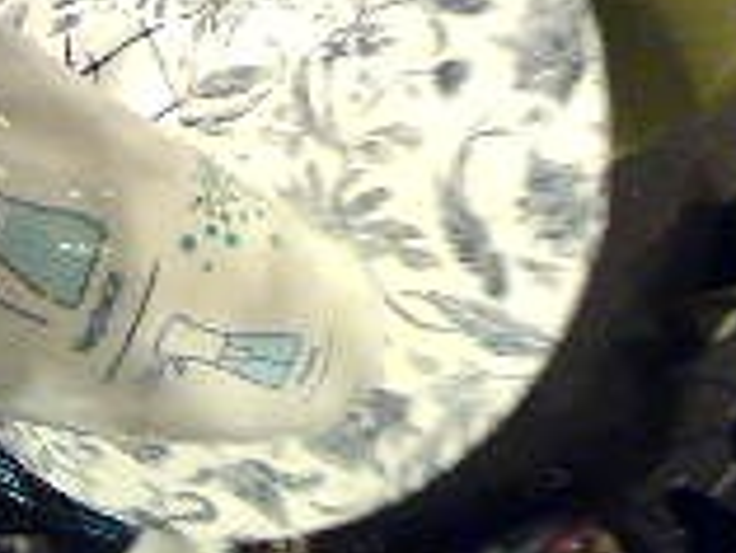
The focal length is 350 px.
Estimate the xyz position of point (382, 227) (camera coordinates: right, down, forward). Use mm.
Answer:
(11, -35, 259)

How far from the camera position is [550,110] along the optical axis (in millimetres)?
249

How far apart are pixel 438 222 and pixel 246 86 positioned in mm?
183

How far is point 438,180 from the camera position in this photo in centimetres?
25.5

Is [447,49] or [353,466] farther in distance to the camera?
[353,466]

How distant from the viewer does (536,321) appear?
0.903 feet

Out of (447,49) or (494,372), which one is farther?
(494,372)

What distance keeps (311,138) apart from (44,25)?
0.337 m

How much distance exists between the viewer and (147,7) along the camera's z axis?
219 millimetres

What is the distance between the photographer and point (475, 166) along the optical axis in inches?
10.00

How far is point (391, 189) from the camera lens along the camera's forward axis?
255 millimetres

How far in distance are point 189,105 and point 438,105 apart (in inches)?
7.93

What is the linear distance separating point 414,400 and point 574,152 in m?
0.227

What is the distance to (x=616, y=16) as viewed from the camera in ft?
1.337

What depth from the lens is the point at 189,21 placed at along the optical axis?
0.740 ft

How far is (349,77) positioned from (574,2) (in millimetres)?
225

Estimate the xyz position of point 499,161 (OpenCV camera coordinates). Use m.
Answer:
(0.101, -0.080, 0.254)

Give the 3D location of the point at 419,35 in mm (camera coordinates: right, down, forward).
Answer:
(47, -184, 235)

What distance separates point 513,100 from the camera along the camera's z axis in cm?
24.6

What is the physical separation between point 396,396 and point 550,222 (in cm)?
17.4

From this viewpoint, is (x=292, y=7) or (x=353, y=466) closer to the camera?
(x=292, y=7)
